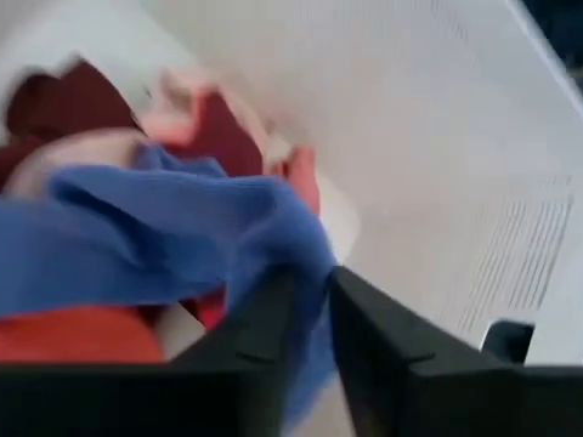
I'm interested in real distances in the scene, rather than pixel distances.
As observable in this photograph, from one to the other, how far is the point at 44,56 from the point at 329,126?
0.224 m

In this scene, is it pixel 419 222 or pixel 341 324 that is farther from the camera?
pixel 419 222

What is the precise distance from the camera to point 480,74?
0.245 metres

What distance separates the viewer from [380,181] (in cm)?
35.6

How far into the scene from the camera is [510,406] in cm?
3.8

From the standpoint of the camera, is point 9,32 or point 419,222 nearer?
point 9,32

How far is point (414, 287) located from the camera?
1.054ft

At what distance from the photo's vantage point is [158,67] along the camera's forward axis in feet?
1.063

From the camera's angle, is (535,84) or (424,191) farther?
(424,191)

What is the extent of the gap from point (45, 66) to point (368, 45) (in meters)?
0.232

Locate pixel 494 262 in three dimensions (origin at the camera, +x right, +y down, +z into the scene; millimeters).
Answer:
(146, 32, 289)

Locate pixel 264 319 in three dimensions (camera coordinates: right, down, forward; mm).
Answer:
(-5, 18, 71)

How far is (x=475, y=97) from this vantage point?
0.258 metres

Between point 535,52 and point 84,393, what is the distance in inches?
10.42

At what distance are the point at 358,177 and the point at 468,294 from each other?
0.138 m

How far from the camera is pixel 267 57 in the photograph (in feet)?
0.995

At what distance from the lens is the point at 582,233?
26.3 cm

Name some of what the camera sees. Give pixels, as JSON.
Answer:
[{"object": "blue garment", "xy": [129, 231]}]
